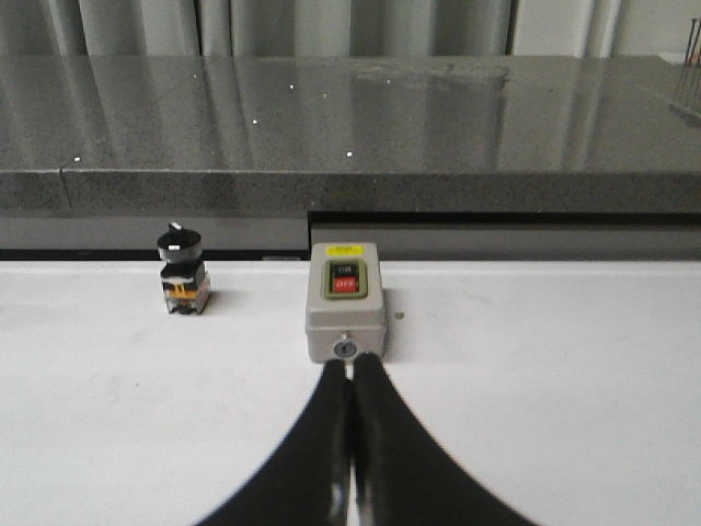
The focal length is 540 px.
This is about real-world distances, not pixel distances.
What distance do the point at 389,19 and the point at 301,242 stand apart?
728mm

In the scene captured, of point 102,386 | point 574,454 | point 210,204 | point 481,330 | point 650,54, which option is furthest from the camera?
point 650,54

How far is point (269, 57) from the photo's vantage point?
3.455 ft

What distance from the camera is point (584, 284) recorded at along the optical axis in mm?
506

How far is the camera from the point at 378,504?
0.216 feet

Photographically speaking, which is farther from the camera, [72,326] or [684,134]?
[684,134]

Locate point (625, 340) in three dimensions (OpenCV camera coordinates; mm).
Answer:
(222, 72, 433)

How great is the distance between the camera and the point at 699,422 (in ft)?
1.17

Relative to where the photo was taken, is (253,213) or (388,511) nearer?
(388,511)

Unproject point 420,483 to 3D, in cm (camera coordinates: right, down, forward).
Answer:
(0.9, 2.9, 6.8)

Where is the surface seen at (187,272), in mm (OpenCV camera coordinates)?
(-130, 18, 442)

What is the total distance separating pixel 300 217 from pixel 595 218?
0.935 feet

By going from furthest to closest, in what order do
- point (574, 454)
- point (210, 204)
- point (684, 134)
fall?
1. point (684, 134)
2. point (210, 204)
3. point (574, 454)

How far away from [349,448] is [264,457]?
0.901 feet

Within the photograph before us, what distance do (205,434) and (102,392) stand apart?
8.9cm

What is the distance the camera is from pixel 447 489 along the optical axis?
0.220 ft

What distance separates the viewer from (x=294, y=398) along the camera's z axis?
377 mm

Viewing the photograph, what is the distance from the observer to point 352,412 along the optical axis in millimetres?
88

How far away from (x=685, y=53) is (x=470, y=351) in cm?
92.7

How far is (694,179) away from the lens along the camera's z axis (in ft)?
1.60

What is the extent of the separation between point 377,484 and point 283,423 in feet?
1.00

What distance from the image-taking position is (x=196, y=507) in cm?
30.5

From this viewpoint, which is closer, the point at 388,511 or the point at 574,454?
the point at 388,511
